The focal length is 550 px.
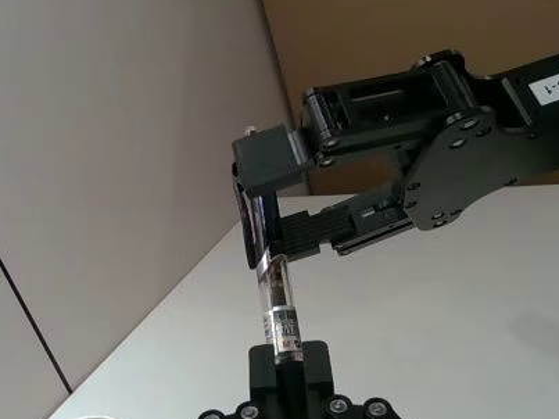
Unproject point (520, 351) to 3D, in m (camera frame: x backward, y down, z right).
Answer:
(-0.474, 0.120, 0.205)

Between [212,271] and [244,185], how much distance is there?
57.2 cm

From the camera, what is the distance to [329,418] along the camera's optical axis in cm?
15.0

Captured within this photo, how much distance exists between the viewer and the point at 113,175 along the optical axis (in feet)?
2.024

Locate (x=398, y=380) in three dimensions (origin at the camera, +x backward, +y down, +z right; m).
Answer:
(-0.477, 0.145, 0.101)

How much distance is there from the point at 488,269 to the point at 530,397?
17.8cm

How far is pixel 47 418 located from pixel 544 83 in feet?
1.772

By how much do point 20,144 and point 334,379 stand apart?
367mm

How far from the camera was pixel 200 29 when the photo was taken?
0.756 metres

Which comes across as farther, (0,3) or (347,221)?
(0,3)

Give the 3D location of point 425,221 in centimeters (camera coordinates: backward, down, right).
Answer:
(-21.9, 0.4, 5.8)

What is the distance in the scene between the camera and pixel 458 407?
437 millimetres

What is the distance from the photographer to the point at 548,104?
17.3 cm

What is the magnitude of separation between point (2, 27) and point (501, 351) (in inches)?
21.24

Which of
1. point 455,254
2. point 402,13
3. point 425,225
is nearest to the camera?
point 425,225

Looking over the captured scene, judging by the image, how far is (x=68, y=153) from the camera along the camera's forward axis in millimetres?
566

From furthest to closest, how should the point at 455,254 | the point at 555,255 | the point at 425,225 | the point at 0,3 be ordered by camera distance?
the point at 455,254, the point at 555,255, the point at 0,3, the point at 425,225

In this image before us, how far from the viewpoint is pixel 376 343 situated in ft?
1.727

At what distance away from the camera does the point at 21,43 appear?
1.695 ft

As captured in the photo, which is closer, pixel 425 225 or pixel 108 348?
pixel 425 225

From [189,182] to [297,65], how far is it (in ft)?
0.954

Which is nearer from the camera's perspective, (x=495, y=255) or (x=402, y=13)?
(x=495, y=255)

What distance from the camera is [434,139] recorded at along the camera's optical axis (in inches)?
6.30
